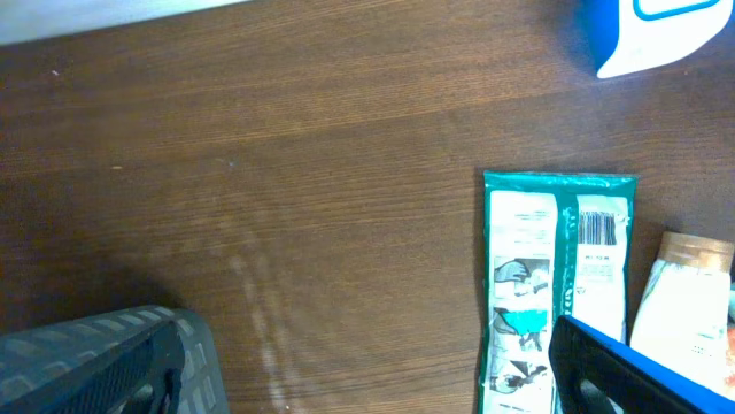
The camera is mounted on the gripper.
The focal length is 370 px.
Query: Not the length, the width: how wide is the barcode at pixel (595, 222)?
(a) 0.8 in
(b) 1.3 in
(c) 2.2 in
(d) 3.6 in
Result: (b)
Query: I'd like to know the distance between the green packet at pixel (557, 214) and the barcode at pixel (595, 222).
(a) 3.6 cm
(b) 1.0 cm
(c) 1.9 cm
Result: (a)
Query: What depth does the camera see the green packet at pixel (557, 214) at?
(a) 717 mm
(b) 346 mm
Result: (b)
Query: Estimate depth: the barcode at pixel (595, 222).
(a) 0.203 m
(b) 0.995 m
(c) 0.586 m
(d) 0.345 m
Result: (d)
